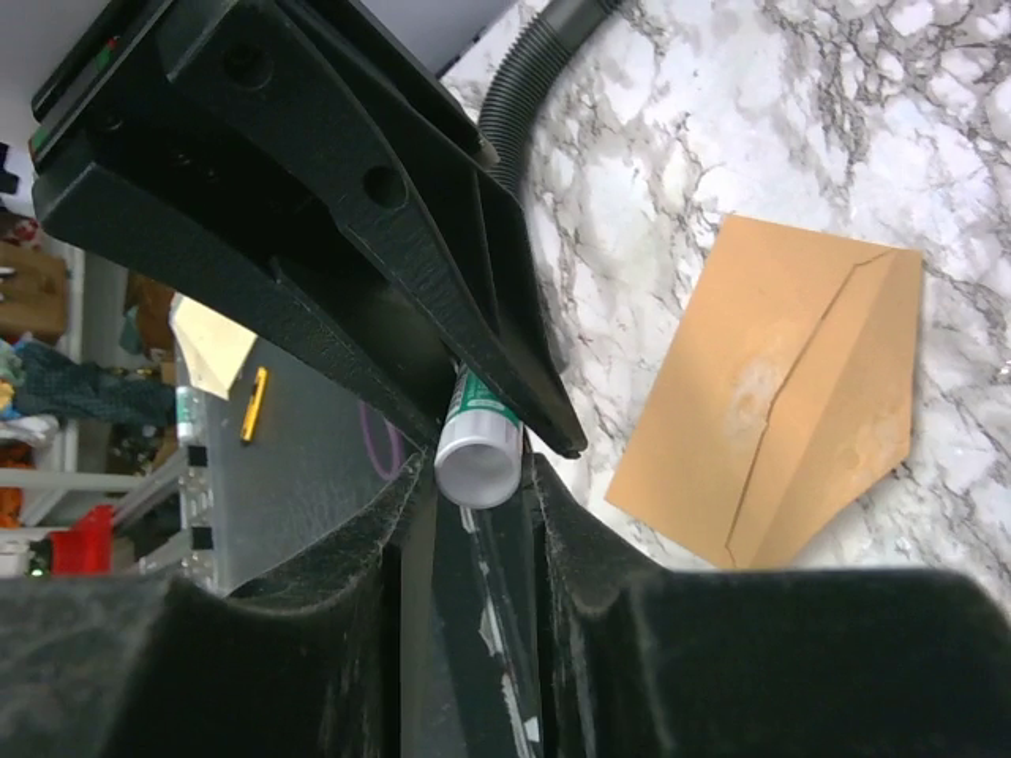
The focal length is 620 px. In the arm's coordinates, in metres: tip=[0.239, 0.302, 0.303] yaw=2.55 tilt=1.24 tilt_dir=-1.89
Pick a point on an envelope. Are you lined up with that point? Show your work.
Envelope: at (777, 414)
Spot straight below the gripper: (800, 515)
Offset right in the picture ≈ -0.007 m
Offset up in the picture ≈ 0.063 m
Picture right, in the arm's axes = (cos(yaw), sin(yaw)) = (cos(2.55), sin(2.55)) = (-0.830, 0.558)
Picture up, in the arm's axes = (-sin(yaw), cos(yaw)) = (-0.558, -0.830)
Move = offset right × picture right + offset up × picture up = -0.007 × (-0.830, 0.558) + 0.063 × (-0.558, -0.830) = (-0.029, -0.056) m
Target = tip + move = (0.239, 0.302) + (-0.029, -0.056) = (0.210, 0.246) m
Distance to move = √((-0.029)² + (-0.056)²) = 0.063 m
Lined up (within 0.02 m)? 0.063 ≥ 0.02, so no
